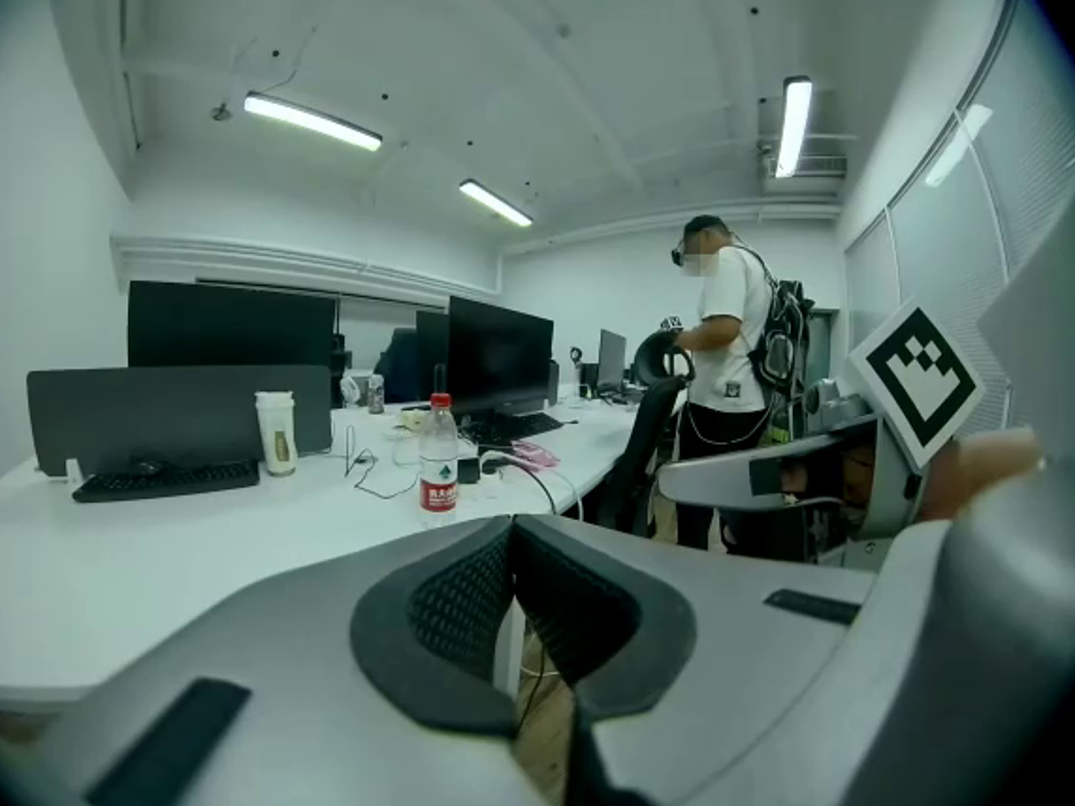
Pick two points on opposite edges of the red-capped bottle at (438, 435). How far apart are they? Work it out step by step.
True size ≈ 20.5 cm
Endpoints: (438, 390), (438, 513)
Size in the image = 513 - 390 = 123 px
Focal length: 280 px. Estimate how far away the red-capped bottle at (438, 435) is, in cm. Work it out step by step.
Distance = focal length · true size / size in the image = 280 · 20.5 / 123 = 46.7 cm
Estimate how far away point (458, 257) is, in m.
4.05
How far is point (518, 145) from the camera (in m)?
2.59
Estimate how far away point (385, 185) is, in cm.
303.4
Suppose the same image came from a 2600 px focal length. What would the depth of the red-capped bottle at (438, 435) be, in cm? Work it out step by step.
Distance = focal length · true size / size in the image = 2600 · 20.5 / 123 = 433.3 cm
